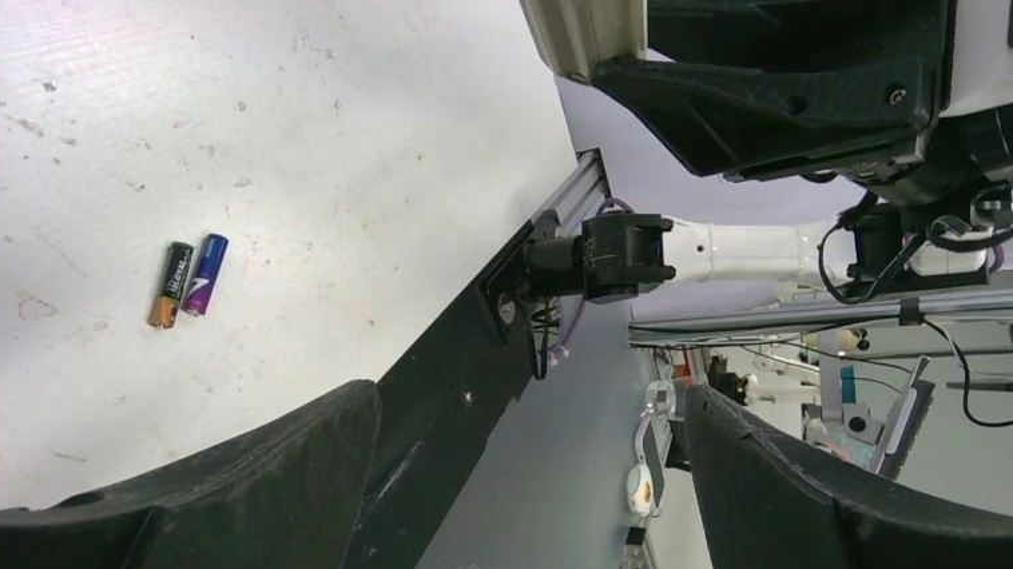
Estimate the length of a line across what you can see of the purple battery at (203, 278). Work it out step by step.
Actual size ~ 4.4 cm
Edge pixels: (192, 314), (219, 235)
Size in pixels = sqrt((219 - 192)**2 + (314 - 235)**2) = 83 px
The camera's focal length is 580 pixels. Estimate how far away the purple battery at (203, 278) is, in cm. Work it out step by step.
Depth = focal length * actual size / size in pixels = 580 * 4.4 / 83 = 30.7 cm
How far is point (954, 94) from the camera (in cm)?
21.7
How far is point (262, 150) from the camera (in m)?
0.338
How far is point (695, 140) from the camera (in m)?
0.264
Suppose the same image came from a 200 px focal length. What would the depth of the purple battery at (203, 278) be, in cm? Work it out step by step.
Depth = focal length * actual size / size in pixels = 200 * 4.4 / 83 = 10.6 cm
